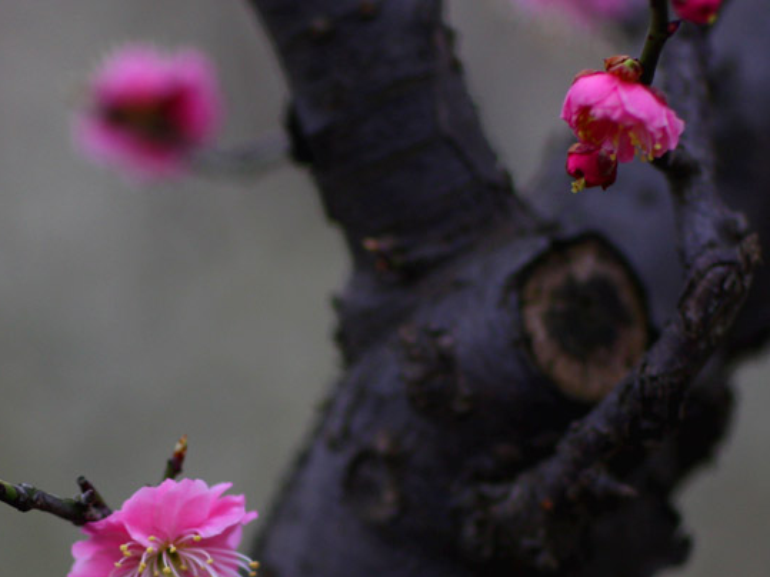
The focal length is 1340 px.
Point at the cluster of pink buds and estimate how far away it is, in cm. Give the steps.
Pixel: (615, 122)
Edge pixels: (577, 192), (639, 64)
Size in the image = √((639 - 577)² + (192 - 64)²) = 142 px
Real size ≈ 1.8 cm
Distance = focal length · real size / size in the image = 1340 · 1.8 / 142 = 17.0 cm
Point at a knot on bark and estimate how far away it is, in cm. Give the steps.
Pixel: (583, 317)
Edge pixels: (572, 242), (596, 400)
Size in the image = √((596 - 572)² + (400 - 242)²) = 160 px
Real size ≈ 2.8 cm
Distance = focal length · real size / size in the image = 1340 · 2.8 / 160 = 23.4 cm
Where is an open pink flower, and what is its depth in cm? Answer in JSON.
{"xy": [167, 557], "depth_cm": 20.2}
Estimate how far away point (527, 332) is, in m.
0.225
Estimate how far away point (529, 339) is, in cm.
22.5
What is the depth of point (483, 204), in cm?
24.3
